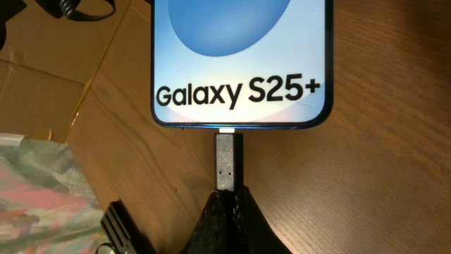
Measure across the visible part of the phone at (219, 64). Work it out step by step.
Actual size: about 7.3 cm
Edge pixels: (151, 64), (332, 64)
Apparent size = 332 - 151 = 181 px
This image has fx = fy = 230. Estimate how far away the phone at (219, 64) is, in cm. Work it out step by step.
Distance = focal length * actual size / apparent size = 230 * 7.3 / 181 = 9.3 cm
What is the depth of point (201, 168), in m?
0.41
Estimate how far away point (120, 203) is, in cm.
51.5
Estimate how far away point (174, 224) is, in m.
0.42
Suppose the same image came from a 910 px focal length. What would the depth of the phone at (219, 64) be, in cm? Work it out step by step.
Distance = focal length * actual size / apparent size = 910 * 7.3 / 181 = 36.7 cm
